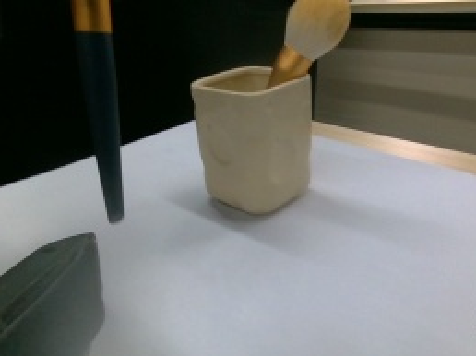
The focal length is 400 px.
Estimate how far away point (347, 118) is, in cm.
167.5
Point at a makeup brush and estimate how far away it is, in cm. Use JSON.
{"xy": [318, 21], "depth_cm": 29.6}
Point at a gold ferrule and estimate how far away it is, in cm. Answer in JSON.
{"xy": [91, 19], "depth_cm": 17.0}
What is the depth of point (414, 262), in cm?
28.3
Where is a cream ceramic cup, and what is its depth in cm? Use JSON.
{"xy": [251, 117], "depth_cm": 30.0}
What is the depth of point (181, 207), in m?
0.38
